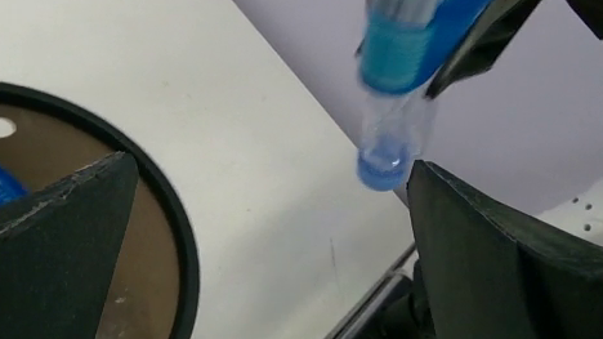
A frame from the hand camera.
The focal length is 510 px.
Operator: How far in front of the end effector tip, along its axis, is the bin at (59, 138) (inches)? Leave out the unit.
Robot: 3.8
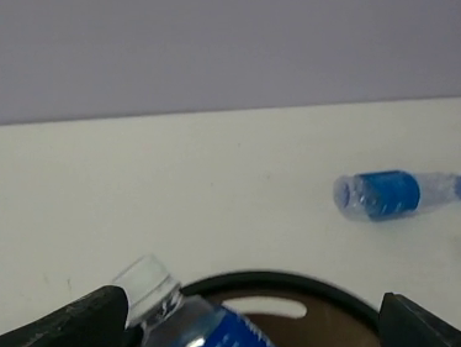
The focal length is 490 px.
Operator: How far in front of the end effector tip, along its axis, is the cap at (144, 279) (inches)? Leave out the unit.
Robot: 2.1
